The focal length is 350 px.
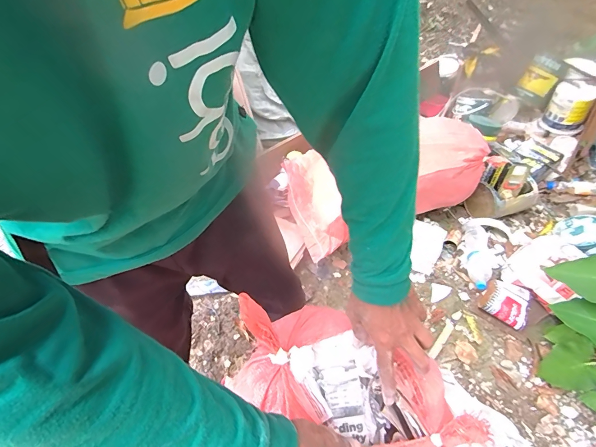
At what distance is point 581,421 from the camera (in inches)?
37.50

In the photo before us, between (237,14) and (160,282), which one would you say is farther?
(160,282)

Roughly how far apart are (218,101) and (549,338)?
1232mm

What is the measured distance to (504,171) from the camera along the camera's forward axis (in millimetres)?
1313

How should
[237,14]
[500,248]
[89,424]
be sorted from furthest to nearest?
1. [500,248]
2. [89,424]
3. [237,14]

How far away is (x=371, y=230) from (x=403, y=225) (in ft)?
0.118

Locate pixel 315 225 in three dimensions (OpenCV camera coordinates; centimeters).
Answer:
(6.3, 0.6, 127.5)

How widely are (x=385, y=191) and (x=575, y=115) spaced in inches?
68.47

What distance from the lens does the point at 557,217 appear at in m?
1.404

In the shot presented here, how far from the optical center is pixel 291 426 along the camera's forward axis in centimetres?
36.0

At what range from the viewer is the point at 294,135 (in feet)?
5.070

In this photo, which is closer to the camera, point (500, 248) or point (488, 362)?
point (488, 362)

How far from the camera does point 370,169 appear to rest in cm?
31.3

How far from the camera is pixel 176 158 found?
277 millimetres

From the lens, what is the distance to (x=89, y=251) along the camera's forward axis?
15.88 inches

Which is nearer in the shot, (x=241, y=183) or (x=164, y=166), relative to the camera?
(x=164, y=166)

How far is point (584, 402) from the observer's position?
0.967 meters

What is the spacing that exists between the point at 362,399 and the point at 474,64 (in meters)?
1.722

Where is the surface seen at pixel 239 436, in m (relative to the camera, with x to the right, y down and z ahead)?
(-0.053, 0.192, 0.314)

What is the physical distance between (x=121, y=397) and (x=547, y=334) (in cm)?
123.3

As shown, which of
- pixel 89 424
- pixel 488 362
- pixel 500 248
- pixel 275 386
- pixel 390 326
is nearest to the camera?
pixel 89 424

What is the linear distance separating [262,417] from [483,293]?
1.068m

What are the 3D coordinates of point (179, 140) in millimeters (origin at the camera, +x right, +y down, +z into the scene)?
(-88, -61, 258)
